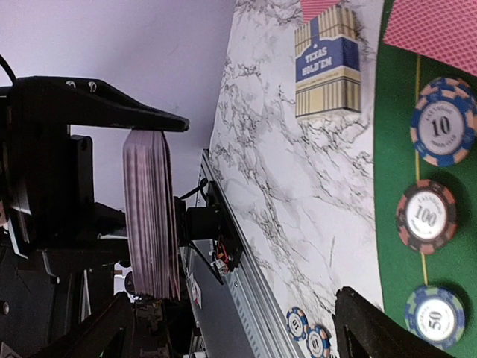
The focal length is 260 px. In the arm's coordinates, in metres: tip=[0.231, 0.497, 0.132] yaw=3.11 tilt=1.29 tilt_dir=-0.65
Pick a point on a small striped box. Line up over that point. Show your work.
Small striped box: pixel (326, 52)
Going straight down, the gripper lands at: (404, 264)
Error right in the picture ≈ -0.035 m
Error up in the picture ≈ 0.160 m
Picture right, in the arm's axes = (cos(yaw), sin(yaw)) = (cos(3.11), sin(3.11)) = (-1.000, 0.032)
Picture up, in the arm's axes = (-sin(yaw), cos(yaw)) = (-0.032, -1.000)
Move = error right × picture right + error up × picture up = -0.035 × (-1.000, 0.032) + 0.160 × (-0.032, -1.000) = (0.030, -0.161) m
Goal = tip + move = (0.231, 0.497) + (0.030, -0.161) = (0.261, 0.336) m
Length of the move = √(0.030² + (-0.161)²) = 0.164 m
Lined up before the move (within 0.02 m)? 0.164 ≥ 0.02, so no
